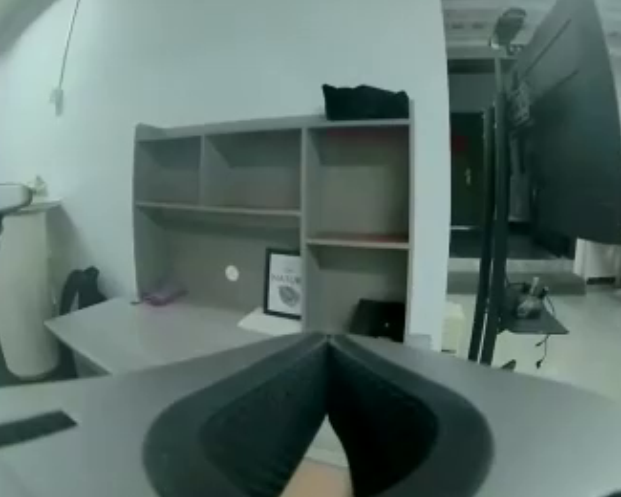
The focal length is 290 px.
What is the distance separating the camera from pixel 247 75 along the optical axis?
77.7 cm

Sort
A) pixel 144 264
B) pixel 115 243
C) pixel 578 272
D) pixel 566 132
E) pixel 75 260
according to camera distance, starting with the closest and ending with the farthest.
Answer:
pixel 566 132, pixel 144 264, pixel 115 243, pixel 75 260, pixel 578 272

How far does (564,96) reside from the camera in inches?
21.44

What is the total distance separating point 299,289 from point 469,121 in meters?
3.30

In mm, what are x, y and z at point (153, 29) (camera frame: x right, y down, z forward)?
(-664, -848, 872)

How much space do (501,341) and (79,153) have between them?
2.87m

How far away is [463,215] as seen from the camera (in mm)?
3228

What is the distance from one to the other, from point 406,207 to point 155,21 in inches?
47.49

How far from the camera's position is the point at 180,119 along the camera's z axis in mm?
894

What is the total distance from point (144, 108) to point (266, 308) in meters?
0.88

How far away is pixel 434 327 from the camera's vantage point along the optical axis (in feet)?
2.44

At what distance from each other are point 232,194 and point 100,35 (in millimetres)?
1171

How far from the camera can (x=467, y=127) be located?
296.1 cm

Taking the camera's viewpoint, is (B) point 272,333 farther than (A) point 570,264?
No

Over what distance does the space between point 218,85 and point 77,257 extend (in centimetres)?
114.8

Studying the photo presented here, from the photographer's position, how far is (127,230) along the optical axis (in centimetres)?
108.2

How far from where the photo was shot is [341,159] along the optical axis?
29.01 inches

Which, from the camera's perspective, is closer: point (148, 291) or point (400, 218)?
point (400, 218)

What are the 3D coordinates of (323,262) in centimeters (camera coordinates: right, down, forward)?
(3.7, 4.1, 81.4)

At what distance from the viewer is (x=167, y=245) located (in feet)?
3.32

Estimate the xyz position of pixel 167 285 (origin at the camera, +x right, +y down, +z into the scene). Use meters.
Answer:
(-0.521, 0.149, 1.014)

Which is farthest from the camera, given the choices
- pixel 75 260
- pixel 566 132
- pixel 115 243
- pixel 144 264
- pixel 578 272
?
pixel 578 272

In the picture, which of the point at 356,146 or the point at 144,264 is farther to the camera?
the point at 144,264
